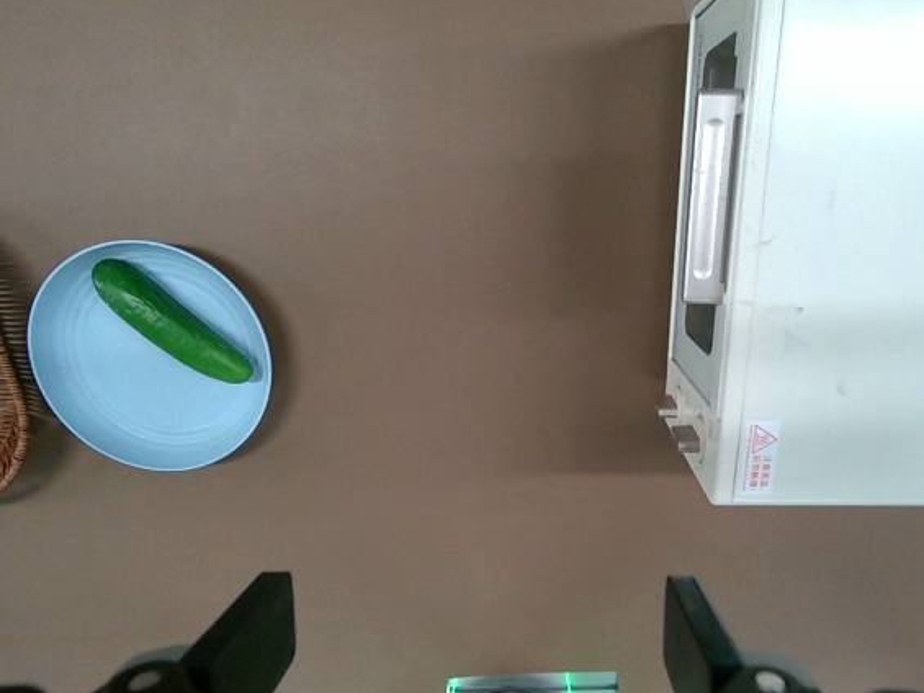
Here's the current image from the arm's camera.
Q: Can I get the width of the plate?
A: The plate is approximately 228 mm in width.
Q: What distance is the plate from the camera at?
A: The plate sits 624 mm from the camera.
